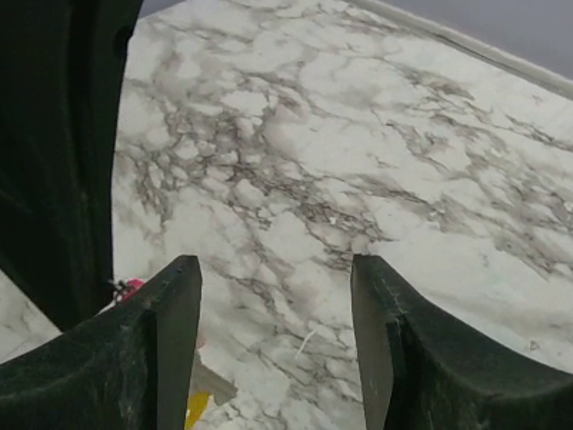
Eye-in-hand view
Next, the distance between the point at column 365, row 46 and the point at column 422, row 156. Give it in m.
0.214m
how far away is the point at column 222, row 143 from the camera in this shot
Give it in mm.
569mm
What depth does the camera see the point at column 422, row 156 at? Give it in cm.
53.6cm
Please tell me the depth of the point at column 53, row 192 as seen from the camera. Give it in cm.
14.0cm
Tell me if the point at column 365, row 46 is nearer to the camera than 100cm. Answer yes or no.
yes
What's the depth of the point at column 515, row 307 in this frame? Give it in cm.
41.3cm
